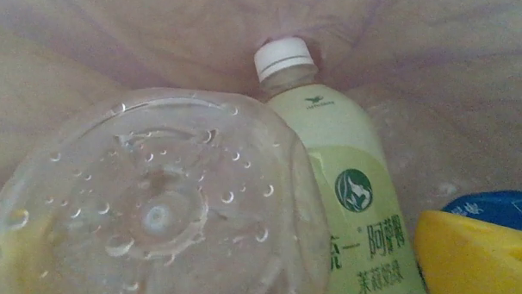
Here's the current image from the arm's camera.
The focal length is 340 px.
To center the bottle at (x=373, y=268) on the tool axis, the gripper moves 4.6 cm right and 3.6 cm down.
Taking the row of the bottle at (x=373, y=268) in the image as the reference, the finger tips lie above it.
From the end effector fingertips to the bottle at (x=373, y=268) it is 6.0 cm.
